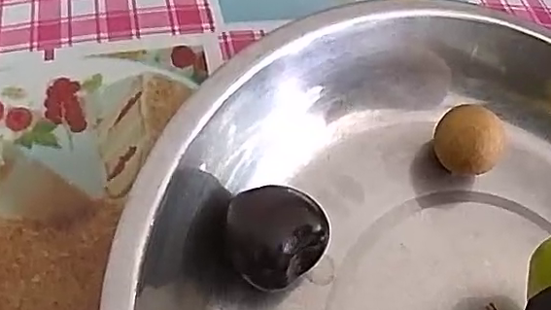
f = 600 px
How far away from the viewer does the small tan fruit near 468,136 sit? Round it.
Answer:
0.18 meters
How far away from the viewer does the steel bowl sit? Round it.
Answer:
0.19 meters
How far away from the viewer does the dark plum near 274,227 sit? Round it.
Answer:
0.16 meters
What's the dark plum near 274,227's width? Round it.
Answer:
0.03 meters
